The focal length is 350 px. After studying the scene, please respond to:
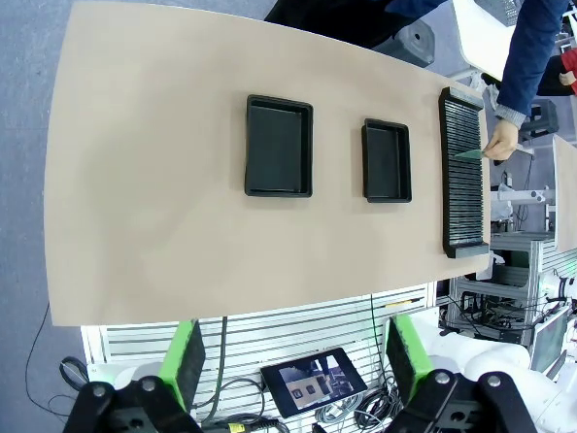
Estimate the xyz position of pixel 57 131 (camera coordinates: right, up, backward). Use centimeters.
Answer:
(-39.2, 14.4, -49.2)

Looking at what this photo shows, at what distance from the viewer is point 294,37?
69.3cm

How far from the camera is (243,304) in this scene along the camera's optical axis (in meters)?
0.652

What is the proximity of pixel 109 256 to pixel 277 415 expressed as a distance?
61.5 cm

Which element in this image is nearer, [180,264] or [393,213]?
[180,264]

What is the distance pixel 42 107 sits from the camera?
1.129 meters

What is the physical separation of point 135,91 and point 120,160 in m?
0.126

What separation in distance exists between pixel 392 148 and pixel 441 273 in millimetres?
383

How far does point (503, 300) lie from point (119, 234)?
2.409 metres

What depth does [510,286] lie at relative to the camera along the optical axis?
1.684 m

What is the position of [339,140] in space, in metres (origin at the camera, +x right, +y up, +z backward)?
(0.111, 0.166, -0.746)

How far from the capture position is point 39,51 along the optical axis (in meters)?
1.096

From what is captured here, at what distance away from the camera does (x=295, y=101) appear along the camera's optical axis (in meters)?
0.665

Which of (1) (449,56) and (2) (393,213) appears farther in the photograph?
(1) (449,56)

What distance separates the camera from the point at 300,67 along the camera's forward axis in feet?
2.298

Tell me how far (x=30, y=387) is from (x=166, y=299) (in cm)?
122.1

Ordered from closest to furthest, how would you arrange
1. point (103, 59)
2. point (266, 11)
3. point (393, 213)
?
1. point (103, 59)
2. point (393, 213)
3. point (266, 11)

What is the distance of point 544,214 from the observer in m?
2.981

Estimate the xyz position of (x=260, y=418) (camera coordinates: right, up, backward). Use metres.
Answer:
(-0.075, -0.528, -0.808)

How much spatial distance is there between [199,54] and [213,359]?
2.169 ft

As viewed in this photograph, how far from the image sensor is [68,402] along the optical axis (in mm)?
1183

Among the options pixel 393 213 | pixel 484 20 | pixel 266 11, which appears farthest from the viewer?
pixel 266 11

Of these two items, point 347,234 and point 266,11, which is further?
point 266,11
